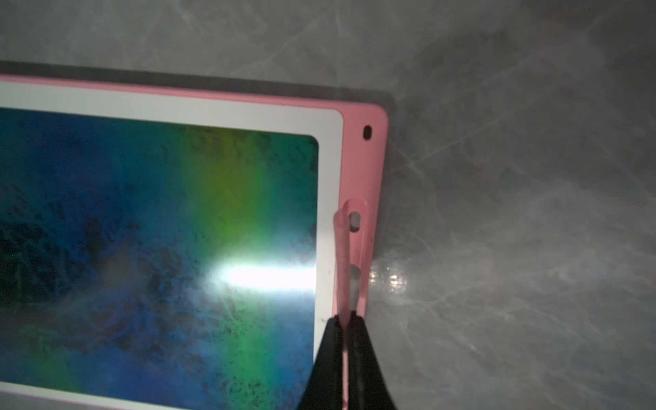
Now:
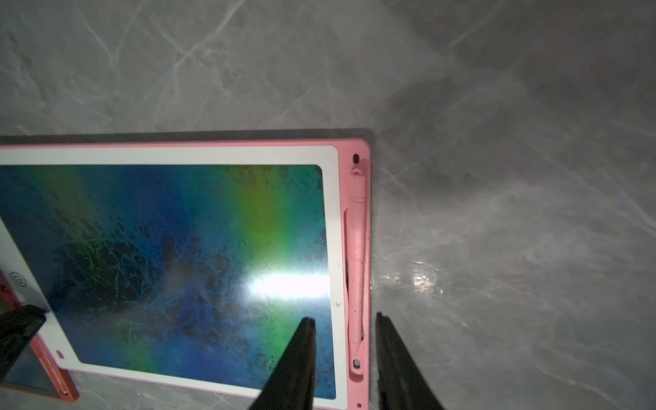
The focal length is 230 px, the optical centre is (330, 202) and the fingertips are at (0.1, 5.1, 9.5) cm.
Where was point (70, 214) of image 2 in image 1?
out of view
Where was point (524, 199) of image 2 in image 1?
[571, 204]
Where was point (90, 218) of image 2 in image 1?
out of view
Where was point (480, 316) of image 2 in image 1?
[492, 339]
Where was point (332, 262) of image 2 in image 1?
[321, 267]
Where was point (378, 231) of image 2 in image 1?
[384, 232]
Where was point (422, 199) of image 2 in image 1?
[446, 194]
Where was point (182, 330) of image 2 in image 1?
[114, 343]
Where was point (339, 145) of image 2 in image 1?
[346, 111]
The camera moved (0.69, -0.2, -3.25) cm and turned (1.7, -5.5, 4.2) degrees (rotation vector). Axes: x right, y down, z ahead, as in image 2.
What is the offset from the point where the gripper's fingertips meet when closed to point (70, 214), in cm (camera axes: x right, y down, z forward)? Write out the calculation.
Match in image 1: out of view, so can't triangulate
Depth by eye ≈ 15.4 cm
Right of the camera = (x − centre x) × depth ÷ focal length = (70 − 330) × 15.4 ÷ 230 = -17.4 cm
Down from the camera = (y − centre y) × depth ÷ focal length = (214 − 202) × 15.4 ÷ 230 = 0.8 cm
Offset = (right, down, depth) − fingertips = (-17.4, 0.8, 15.4) − (0.1, 5.1, 9.5) = (-17.5, -4.3, 5.9) cm
Would closing now pinch that exact spot? no
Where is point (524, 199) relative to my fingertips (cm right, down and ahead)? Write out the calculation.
Match in image 1: (571, 204)
Lens distortion: small
Corrected for the turn = (571, 204) rotated by (-1.7, 5.5, -4.2) degrees = (622, 191)
Parallax in x = 622 − 524 = 98 px
Pixels from centre = 622 − 330 = 292 px
Depth = (focal length × move right − pixels from centre × move ahead) ÷ parallax = (230 × 0.69 − 292 × (-3.25)) ÷ 98 = (158.7 − (-949)) ÷ 98 = 1107.7 ÷ 98 = 11.3 cm
Right of the camera = (x − centre x) × depth ÷ focal length = (524 − 330) × 11.3 ÷ 230 = 9.5 cm
Down from the camera = (y − centre y) × depth ÷ focal length = (199 − 202) × 11.3 ÷ 230 = -0.1 cm
Offset = (right, down, depth) − fingertips = (9.5, -0.1, 11.3) − (0.1, 5.1, 9.5) = (9.4, -5.2, 1.8) cm
Would closing now pinch that exact spot? no
